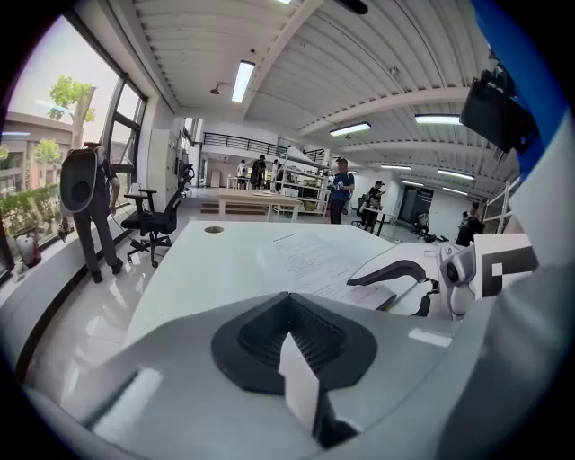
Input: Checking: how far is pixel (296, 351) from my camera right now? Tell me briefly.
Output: About 0.13 meters.
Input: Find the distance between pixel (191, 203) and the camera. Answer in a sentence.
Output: I'd estimate 3.44 meters.
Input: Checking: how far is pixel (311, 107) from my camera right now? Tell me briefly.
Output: About 2.47 meters.
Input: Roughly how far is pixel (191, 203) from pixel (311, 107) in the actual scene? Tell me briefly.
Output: Roughly 4.02 meters.
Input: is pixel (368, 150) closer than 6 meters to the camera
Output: yes
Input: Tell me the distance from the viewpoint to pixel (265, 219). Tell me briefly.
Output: 3.49 meters or so.
